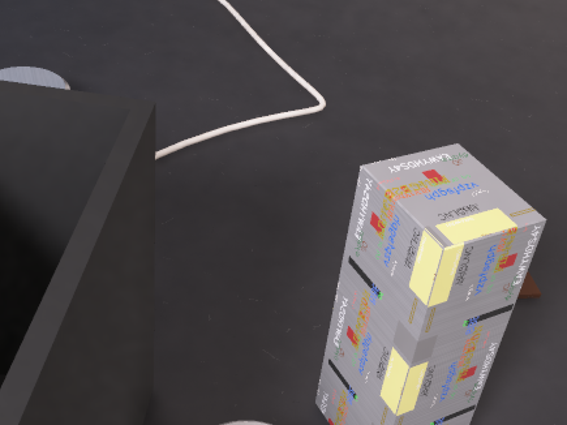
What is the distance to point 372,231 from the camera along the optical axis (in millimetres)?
458

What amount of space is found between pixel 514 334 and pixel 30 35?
0.618m

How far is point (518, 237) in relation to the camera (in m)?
0.429

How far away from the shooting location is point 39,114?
0.437m

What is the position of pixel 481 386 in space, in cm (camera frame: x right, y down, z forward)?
(12.0, 10.6, 50.8)

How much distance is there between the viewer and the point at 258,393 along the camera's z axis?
22.63 inches

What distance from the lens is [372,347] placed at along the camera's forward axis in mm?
486

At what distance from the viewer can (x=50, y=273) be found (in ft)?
1.649

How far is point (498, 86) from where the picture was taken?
968 millimetres

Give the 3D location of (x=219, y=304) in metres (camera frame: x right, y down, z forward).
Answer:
(-0.048, 0.070, 0.640)

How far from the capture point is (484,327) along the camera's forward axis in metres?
0.467

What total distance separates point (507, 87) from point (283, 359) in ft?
1.675

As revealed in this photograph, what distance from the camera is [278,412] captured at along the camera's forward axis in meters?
0.563

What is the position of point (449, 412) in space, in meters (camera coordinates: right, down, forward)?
(0.100, 0.121, 0.508)
